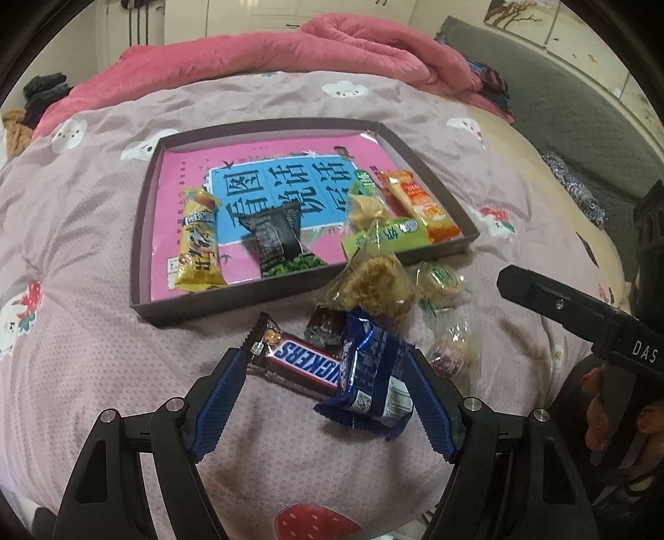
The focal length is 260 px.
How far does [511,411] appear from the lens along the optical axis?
0.161 meters

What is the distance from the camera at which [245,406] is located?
141 mm

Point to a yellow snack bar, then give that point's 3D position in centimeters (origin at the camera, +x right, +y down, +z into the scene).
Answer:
(199, 245), at (-8.9, -2.7, 16.1)

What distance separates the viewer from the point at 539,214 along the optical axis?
33.3cm

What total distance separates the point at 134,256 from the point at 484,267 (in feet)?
1.043

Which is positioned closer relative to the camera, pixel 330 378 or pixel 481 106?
pixel 330 378

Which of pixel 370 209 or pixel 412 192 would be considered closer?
pixel 370 209

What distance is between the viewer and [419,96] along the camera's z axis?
1.661 feet

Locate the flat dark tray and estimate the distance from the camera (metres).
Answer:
[140, 266], 0.152 metres

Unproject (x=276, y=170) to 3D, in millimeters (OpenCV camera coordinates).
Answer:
(-55, -124, 256)

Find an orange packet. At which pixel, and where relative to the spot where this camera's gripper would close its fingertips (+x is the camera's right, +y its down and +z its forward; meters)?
(423, 207), offset (0.093, -0.109, 0.098)

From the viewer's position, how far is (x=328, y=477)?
12.7cm

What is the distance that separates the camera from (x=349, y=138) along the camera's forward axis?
316 millimetres

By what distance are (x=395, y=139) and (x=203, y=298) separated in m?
0.310

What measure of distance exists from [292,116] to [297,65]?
0.418 metres

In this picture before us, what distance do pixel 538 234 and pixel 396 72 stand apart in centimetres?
68.2

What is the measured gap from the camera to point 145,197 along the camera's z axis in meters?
0.179

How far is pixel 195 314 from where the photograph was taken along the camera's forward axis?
0.507 ft

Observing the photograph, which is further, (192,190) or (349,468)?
(192,190)

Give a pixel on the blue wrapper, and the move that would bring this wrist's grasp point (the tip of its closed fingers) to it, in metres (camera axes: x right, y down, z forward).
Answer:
(373, 381), offset (0.026, 0.019, 0.002)

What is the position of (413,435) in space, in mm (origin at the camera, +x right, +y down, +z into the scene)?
(59, 103, 146)

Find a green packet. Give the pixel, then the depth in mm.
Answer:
[390,236], 207 mm

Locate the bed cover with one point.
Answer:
[103,290]
